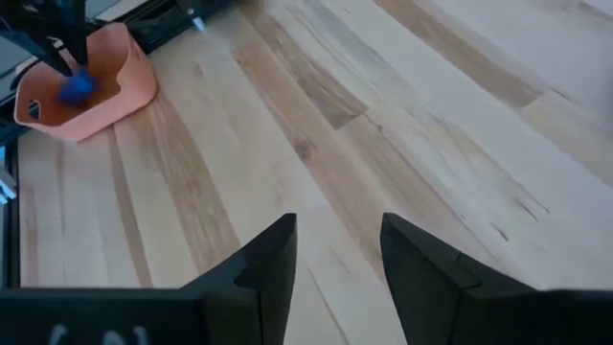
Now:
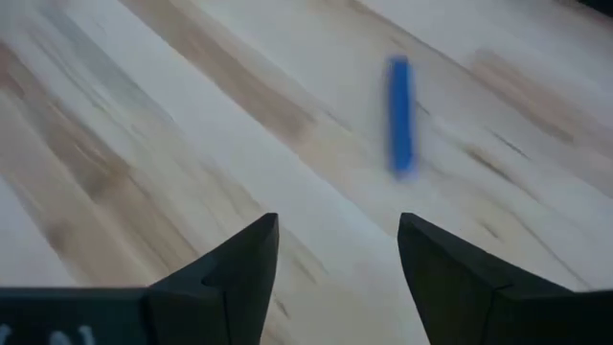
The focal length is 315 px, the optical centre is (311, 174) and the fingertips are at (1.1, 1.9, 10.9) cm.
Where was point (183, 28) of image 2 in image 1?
[417, 15]
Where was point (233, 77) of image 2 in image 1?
[463, 56]
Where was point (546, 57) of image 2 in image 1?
out of view
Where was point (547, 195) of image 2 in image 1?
out of view
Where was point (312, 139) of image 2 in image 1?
[540, 110]
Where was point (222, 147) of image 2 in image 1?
[452, 106]
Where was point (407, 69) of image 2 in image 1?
out of view
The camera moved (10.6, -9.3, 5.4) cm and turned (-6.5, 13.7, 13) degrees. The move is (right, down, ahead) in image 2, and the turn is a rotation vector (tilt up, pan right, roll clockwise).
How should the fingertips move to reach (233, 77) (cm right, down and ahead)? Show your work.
In image 1: (463, 56)
Lens distortion: small
Corrected for the turn = (463, 56) rotated by (6.5, -13.7, -13) degrees = (352, 1)
Parallax in x = 352 − 233 = 119 px
Pixels from centre = 352 − 311 = 41 px
Depth = (focal length × move right − pixels from centre × move ahead) ÷ parallax = (315 × 10.6 − 41 × 5.4) ÷ 119 = (3339 − 221.4) ÷ 119 = 3117.6 ÷ 119 = 26.2 cm
Right of the camera = (x − centre x) × depth ÷ focal length = (233 − 311) × 26.2 ÷ 315 = -6.5 cm
Down from the camera = (y − centre y) × depth ÷ focal length = (77 − 174) × 26.2 ÷ 315 = -8.1 cm
From the fingertips = (right, down, depth) − fingertips = (-6.5, -8.1, 26.2) − (1.1, 1.9, 10.9) = (-7.6, -10.0, 15.3) cm
Is that point where the fingertips would close? no
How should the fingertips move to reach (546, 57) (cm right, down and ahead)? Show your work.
In image 1: out of view, so can't triangulate
Depth by eye ≈ 22.6 cm
Right of the camera ≈ 17.1 cm
Down from the camera ≈ -8.5 cm
From the fingertips = (right, down, depth) − fingertips = (17.1, -8.5, 22.6) − (1.1, 1.9, 10.9) = (16.0, -10.4, 11.7) cm
Is that point where the fingertips would close? no
